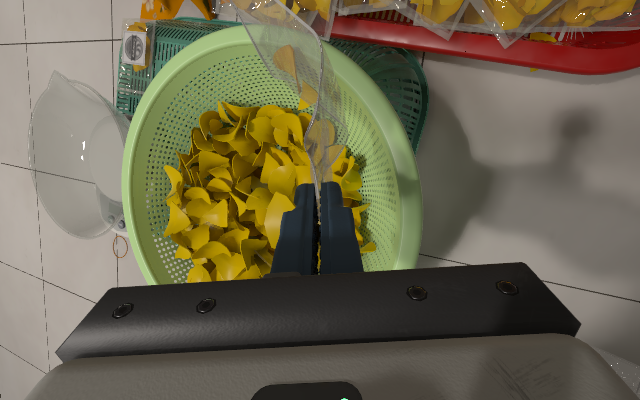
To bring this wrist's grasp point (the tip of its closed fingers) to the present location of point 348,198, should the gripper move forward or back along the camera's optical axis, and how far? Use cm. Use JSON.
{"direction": "forward", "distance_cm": 16.2}

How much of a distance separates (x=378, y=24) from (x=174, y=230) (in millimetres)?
319

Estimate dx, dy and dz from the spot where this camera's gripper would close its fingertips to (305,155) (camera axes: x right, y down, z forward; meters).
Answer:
(-0.016, -0.049, 0.166)

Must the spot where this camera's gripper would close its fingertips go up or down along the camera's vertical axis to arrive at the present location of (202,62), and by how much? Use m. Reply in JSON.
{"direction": "up", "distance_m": 0.130}

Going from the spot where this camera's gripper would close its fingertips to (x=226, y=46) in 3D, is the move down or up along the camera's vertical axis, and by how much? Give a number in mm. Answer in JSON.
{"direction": "up", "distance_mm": 135}

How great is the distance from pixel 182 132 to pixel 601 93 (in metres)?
0.472

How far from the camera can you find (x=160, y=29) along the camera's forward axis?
16.87 inches

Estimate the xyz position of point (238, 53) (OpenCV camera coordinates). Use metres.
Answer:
(-0.075, -0.134, 0.268)

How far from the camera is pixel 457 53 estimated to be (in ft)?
0.957

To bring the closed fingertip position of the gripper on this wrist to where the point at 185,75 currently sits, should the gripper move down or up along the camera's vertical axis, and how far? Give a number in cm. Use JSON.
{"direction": "up", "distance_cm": 12.2}

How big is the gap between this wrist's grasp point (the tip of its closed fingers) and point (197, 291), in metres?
0.097

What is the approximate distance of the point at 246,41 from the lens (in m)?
0.250

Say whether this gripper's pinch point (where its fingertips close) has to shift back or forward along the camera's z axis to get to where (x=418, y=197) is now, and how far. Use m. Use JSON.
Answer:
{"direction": "forward", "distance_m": 0.051}

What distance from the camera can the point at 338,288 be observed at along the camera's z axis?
0.237 feet

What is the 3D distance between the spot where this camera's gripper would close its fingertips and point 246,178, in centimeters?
19.8

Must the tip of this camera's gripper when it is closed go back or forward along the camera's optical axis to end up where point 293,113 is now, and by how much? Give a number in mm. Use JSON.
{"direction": "forward", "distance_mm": 161}

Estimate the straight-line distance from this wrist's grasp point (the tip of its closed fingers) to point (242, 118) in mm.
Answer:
207

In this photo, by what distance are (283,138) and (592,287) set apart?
0.405m

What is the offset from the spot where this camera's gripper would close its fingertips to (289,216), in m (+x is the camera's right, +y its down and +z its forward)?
(-0.013, 0.008, -0.035)

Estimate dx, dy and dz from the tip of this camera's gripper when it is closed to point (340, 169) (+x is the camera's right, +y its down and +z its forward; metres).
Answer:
(0.021, -0.030, 0.133)
